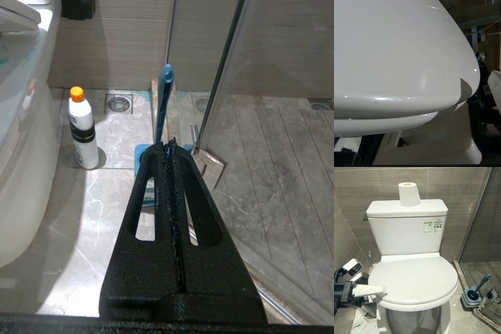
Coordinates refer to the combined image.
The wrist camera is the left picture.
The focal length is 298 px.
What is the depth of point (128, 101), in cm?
106.8
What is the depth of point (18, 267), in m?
0.720
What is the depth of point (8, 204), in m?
0.590
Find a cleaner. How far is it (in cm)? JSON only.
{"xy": [82, 130], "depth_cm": 76.8}
